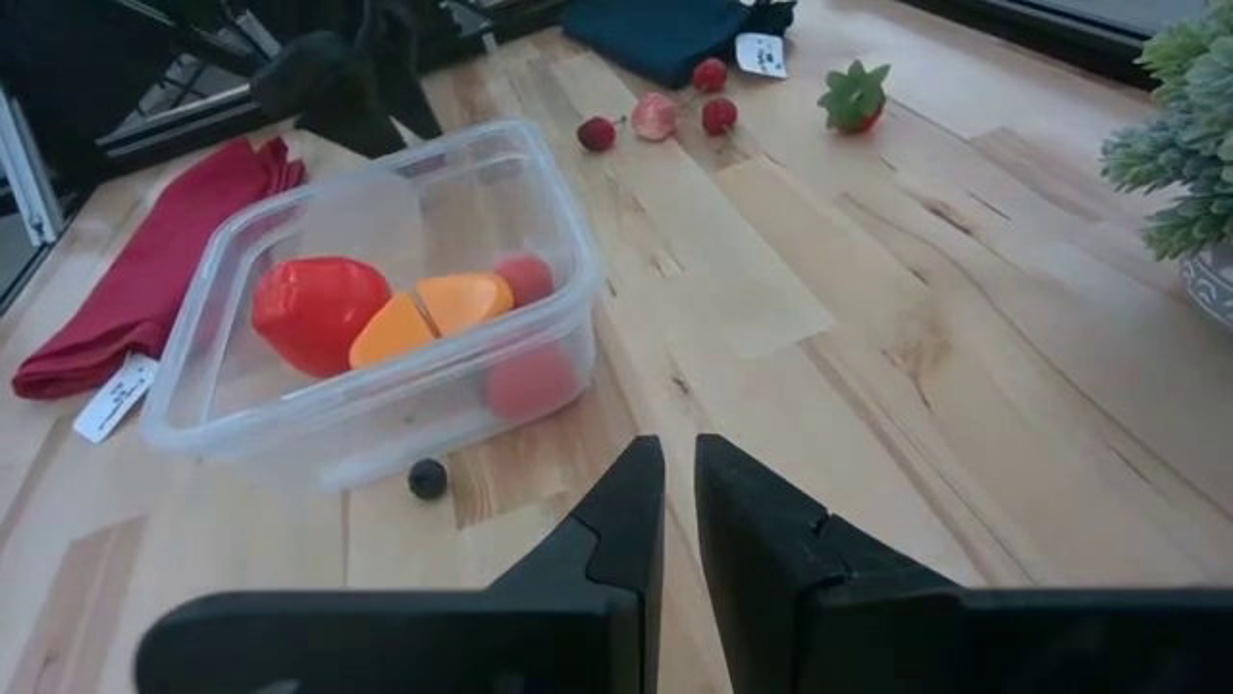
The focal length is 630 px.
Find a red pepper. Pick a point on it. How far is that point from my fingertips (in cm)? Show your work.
Where the fingertips would meet: pixel (679, 456), depth: about 10.9 cm
Red pepper: pixel (318, 297), depth: about 27.9 cm
Ahead = object depth - fingertip depth = 27.9 - 10.9 = 17.0 cm
Right of the fingertips: about -14.5 cm
Down from the fingertips: about -4.2 cm
Distance = sqrt(ahead^2 + right^2 + down^2) = sqrt(17.0^2 + (-14.5)^2 + (-4.2)^2) = 22.7 cm
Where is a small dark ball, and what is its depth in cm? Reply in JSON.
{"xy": [426, 479], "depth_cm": 24.7}
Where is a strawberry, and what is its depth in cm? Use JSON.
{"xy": [721, 108], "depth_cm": 40.1}
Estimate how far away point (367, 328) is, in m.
0.277
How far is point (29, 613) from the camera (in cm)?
25.5
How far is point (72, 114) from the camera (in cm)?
58.6
